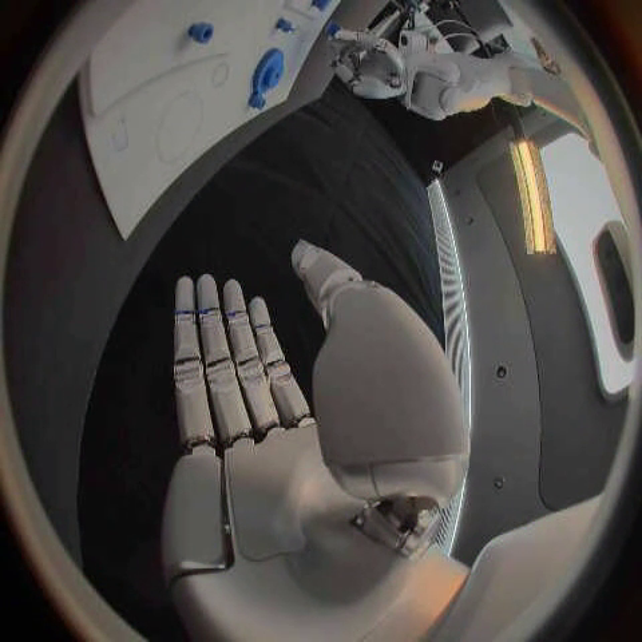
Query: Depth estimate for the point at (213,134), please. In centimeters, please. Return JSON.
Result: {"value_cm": 16.3}
